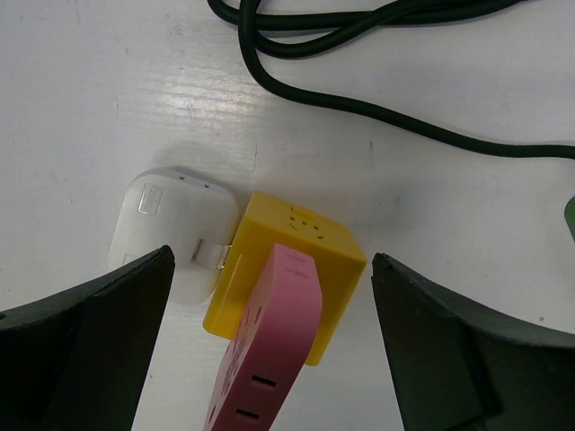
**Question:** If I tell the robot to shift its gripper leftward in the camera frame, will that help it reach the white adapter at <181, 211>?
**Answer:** yes

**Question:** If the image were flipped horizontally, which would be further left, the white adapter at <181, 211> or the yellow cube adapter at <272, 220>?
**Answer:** the yellow cube adapter

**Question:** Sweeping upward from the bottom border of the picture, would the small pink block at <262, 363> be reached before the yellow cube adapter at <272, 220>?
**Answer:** yes

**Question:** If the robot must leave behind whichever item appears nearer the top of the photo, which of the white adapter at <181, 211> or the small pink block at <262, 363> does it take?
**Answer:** the small pink block

